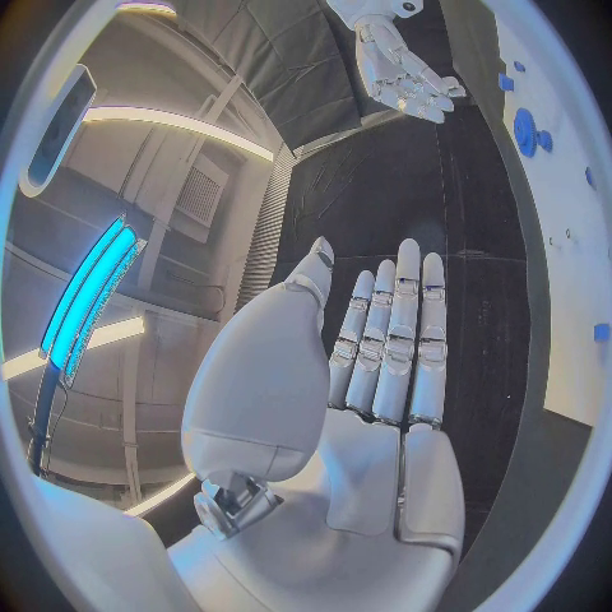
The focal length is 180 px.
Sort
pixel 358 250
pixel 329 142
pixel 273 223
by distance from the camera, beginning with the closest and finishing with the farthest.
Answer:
1. pixel 358 250
2. pixel 329 142
3. pixel 273 223

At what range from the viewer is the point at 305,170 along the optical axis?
1.221 meters

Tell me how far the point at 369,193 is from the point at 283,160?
1.151 metres

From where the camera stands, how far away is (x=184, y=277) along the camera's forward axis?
1.597m

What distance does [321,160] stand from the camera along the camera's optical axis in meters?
1.113

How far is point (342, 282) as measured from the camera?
0.852m

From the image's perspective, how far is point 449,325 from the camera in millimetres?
498

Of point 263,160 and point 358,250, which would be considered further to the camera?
point 263,160

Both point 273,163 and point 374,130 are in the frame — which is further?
point 273,163

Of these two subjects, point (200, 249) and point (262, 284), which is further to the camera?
point (200, 249)

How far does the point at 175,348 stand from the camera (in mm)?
1538

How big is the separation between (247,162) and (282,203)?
3.284 feet

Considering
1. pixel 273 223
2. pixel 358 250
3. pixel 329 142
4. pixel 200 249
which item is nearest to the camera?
pixel 358 250

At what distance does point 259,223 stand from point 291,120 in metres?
0.817

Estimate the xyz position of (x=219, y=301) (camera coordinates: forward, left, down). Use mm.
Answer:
(1790, 1001, -57)

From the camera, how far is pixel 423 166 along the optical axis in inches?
24.61

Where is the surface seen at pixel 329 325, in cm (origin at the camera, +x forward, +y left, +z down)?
(84.3, -10.2, 7.1)

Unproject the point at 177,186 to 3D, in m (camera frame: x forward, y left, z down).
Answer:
(1.263, 1.303, -0.965)

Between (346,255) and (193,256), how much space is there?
170.5 cm

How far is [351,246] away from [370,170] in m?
0.402

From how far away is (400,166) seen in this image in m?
0.710

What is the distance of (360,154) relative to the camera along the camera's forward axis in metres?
0.894

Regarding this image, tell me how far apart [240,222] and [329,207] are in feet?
4.093
